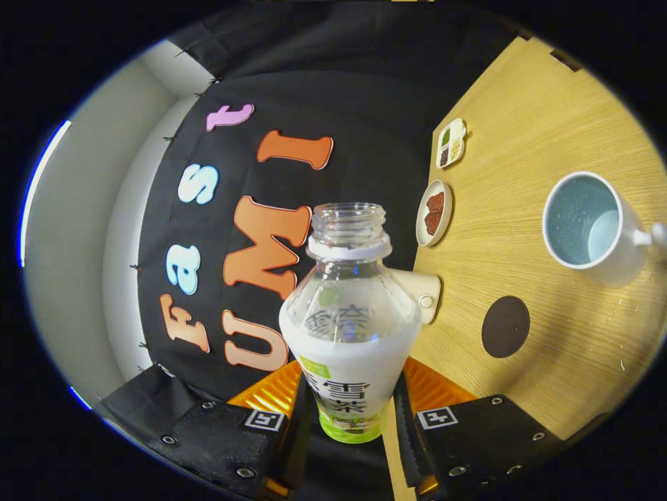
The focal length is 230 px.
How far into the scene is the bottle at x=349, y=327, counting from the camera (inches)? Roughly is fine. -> about 3 in
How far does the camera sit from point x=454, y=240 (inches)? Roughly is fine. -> about 19 in
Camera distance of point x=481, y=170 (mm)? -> about 403 mm
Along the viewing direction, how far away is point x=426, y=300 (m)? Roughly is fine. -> about 0.45 m
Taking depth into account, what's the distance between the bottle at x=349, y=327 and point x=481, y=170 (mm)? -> about 517 mm
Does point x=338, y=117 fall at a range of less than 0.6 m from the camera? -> no
